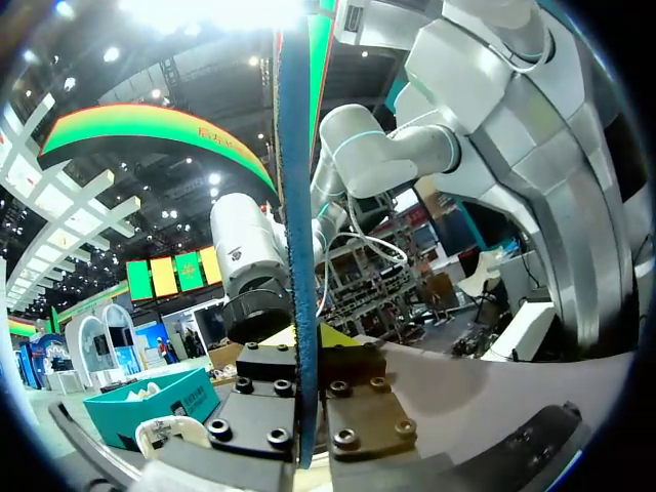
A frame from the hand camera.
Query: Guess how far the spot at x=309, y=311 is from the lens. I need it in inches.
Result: That's 2.6 inches.
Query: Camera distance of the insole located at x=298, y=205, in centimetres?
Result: Maybe 6.0 centimetres.
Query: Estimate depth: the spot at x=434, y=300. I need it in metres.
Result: Depth: 2.553 metres.
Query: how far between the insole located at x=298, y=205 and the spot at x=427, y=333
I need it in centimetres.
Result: roughly 276.4 centimetres
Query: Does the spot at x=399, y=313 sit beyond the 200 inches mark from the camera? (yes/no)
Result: No
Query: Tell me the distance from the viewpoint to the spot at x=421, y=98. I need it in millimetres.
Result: 410 millimetres or so.
